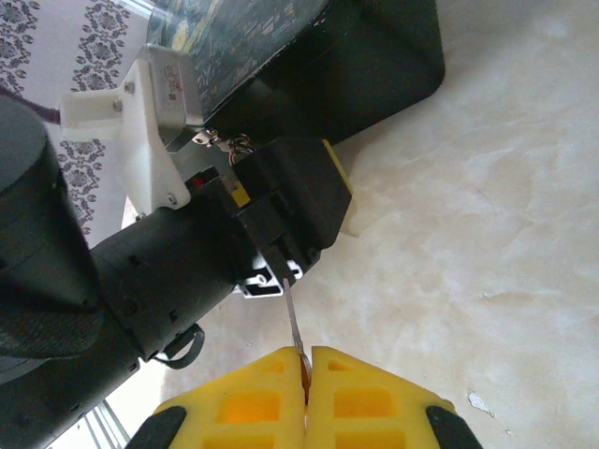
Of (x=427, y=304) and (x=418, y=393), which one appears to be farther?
(x=427, y=304)

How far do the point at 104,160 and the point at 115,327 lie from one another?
638mm

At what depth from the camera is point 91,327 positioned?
0.374 feet

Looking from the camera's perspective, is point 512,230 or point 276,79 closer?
point 512,230

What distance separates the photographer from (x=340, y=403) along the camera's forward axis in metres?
0.070

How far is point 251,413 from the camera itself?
73 mm

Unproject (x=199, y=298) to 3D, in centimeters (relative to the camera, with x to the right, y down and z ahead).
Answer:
(-4.4, 3.1, 16.1)

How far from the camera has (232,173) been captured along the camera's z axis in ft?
0.567

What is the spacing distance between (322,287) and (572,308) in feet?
0.447

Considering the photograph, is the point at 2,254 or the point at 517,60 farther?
the point at 517,60

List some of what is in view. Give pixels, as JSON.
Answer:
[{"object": "thin silvery metal key", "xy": [293, 314]}]

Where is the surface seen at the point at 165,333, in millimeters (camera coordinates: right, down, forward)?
(-55, 43, 149)

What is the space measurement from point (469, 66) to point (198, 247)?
160 millimetres

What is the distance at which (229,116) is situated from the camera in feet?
0.694

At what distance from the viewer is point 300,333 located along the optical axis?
24.9 cm

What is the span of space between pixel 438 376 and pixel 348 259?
82mm

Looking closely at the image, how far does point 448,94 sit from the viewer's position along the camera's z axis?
19.1cm

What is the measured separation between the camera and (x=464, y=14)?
190 mm
